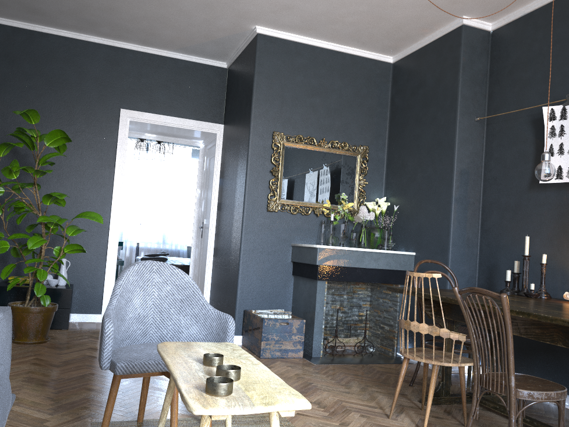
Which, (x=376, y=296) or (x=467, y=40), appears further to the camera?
(x=376, y=296)

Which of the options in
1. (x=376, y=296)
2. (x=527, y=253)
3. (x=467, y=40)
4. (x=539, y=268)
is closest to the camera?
(x=527, y=253)

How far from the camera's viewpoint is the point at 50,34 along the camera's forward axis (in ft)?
17.6

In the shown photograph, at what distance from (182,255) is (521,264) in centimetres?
732

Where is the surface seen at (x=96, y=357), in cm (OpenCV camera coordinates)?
(-140, 108, 385)

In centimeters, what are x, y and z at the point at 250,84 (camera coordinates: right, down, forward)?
(-33, -125, 502)

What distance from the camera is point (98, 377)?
10.9 ft

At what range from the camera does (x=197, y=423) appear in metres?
2.61

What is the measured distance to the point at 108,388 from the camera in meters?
3.11

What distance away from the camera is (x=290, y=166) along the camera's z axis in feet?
16.4

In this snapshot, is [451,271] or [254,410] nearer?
[254,410]

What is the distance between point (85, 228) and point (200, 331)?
3268 millimetres

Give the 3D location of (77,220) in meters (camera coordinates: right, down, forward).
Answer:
(-2.16, 0.07, 5.39)

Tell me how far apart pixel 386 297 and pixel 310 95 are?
6.95ft

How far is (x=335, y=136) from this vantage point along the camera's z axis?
5207 millimetres

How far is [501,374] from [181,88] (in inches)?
179

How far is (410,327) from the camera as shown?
2910 mm

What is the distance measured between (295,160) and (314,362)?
192 centimetres

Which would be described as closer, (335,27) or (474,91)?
(474,91)

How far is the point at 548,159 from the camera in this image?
3006 millimetres

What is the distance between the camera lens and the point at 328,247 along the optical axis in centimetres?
447

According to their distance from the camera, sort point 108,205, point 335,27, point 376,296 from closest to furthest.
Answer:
1. point 335,27
2. point 376,296
3. point 108,205

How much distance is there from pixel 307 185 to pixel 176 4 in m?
2.03
